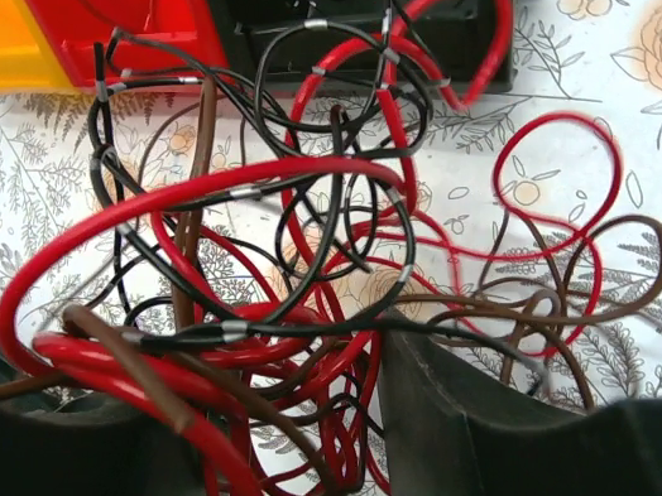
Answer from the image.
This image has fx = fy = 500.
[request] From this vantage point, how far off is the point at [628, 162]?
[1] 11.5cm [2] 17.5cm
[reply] [2]
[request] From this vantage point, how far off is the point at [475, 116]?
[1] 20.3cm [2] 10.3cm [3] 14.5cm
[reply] [1]
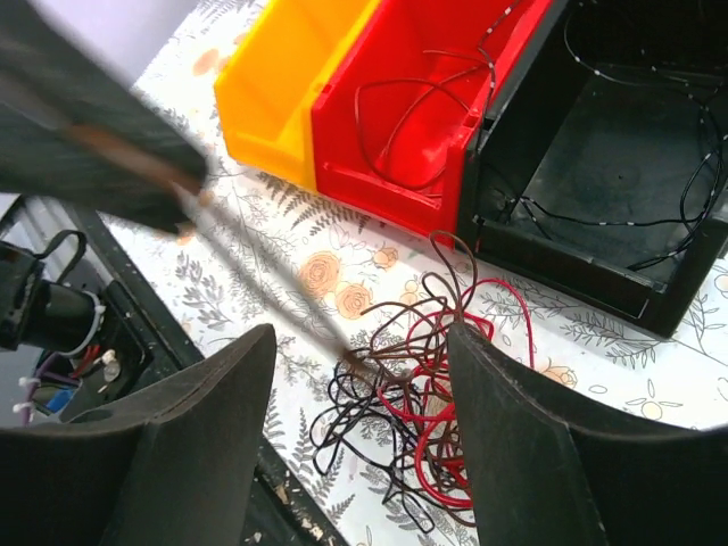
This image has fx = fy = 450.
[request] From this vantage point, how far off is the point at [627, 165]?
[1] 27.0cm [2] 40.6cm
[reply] [1]
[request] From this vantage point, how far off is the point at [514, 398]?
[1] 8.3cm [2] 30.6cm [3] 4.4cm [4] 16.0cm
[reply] [1]
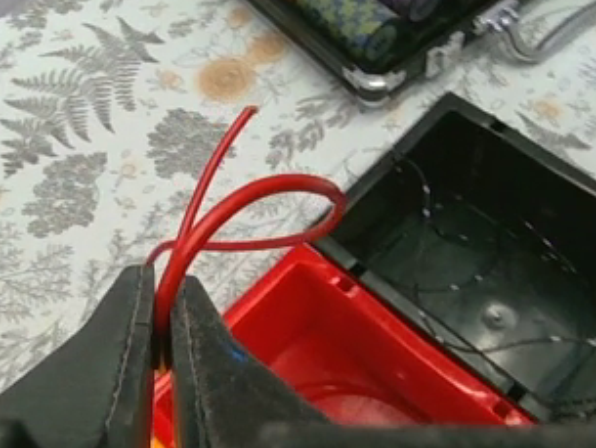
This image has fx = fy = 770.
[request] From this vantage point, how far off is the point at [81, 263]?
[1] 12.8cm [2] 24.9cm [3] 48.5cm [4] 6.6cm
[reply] [3]
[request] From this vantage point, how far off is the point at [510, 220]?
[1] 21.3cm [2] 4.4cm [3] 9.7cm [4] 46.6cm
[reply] [4]
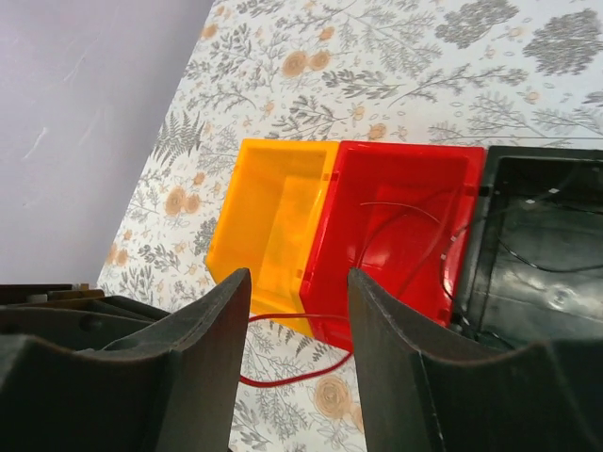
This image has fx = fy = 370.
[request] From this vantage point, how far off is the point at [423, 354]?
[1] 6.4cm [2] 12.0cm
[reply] [1]
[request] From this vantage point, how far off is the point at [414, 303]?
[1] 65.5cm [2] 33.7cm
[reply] [2]
